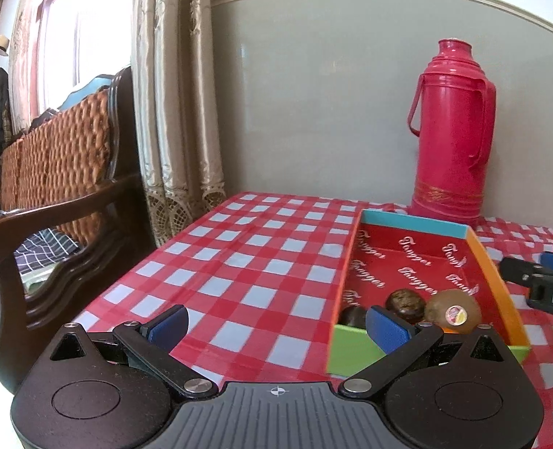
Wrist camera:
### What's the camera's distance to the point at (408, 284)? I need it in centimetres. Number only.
29.1

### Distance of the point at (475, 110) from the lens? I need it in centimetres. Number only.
32.0

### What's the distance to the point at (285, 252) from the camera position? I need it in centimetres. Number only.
37.4

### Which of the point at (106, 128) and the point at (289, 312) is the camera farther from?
point at (106, 128)

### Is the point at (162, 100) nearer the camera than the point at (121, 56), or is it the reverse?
point at (162, 100)

